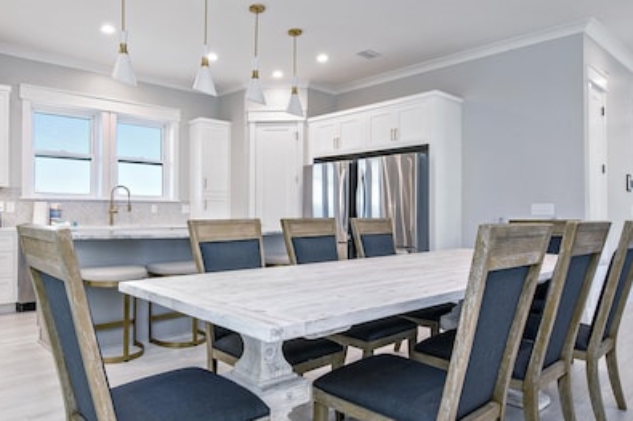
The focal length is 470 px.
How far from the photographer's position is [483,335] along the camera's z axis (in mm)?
1376

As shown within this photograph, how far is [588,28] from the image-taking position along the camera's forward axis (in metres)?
4.43

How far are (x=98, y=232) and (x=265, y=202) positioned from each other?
3.23 meters

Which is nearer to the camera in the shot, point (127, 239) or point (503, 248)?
point (503, 248)

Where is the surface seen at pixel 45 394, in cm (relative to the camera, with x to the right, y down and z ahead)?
(-144, 98, 232)

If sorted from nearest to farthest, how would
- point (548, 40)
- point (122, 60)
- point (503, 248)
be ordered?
point (503, 248) < point (122, 60) < point (548, 40)

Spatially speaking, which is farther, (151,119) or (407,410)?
(151,119)

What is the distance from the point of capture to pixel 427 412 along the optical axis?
1370mm

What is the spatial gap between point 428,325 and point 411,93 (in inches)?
136

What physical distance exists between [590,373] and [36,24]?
4.71 metres

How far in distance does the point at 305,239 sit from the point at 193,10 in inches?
89.3

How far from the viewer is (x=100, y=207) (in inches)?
203

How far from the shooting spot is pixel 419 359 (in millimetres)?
2067

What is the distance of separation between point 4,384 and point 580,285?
2.87 meters

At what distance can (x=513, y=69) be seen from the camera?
4.81 m

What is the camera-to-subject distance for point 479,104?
5025 millimetres

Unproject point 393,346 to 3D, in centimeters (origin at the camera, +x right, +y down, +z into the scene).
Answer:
(52, 97, 345)

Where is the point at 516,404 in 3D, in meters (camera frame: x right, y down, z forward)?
(0.98, 0.97, 2.52)

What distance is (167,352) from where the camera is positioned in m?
3.16

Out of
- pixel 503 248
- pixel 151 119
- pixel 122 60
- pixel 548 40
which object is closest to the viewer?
pixel 503 248

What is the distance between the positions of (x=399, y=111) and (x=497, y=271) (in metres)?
4.01

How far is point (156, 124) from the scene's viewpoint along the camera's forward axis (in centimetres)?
581
